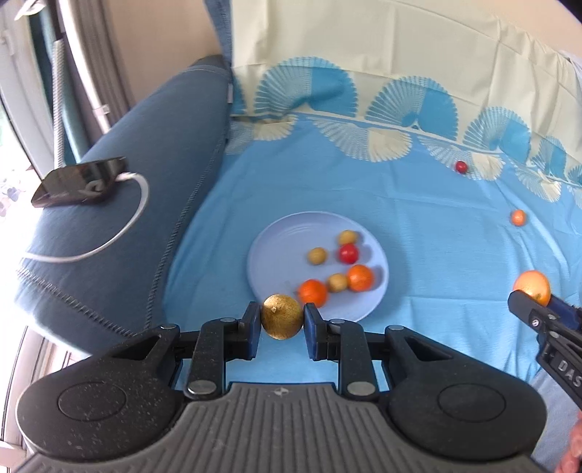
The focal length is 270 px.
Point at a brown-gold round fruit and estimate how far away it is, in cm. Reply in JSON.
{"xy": [282, 314], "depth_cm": 12.9}
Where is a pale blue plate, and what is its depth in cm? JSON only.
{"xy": [277, 265], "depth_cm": 39.5}
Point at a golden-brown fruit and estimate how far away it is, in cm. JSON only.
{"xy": [336, 281], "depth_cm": 36.2}
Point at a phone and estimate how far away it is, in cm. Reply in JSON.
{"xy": [87, 183], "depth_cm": 27.4}
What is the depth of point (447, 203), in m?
0.49
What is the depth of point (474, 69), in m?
0.48
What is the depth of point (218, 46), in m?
0.69
